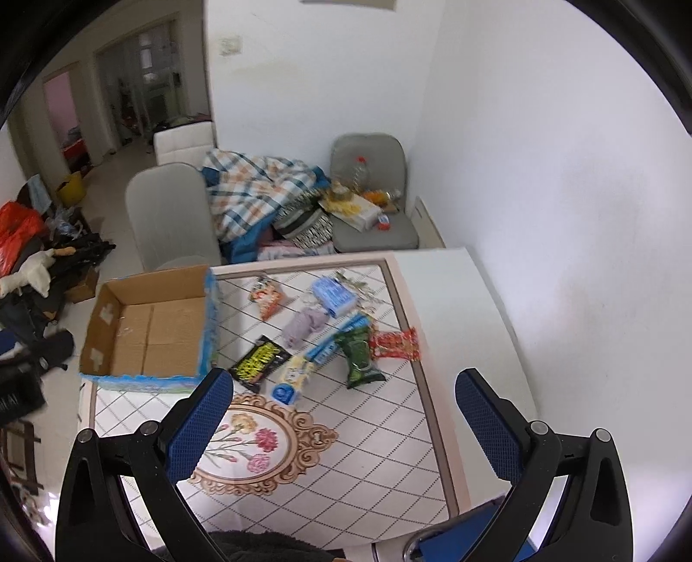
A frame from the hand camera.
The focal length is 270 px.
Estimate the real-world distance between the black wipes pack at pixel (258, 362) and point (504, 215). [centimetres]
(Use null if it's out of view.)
Roughly 73.9 cm.

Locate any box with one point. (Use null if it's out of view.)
(143, 329)

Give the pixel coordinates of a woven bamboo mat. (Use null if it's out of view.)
null

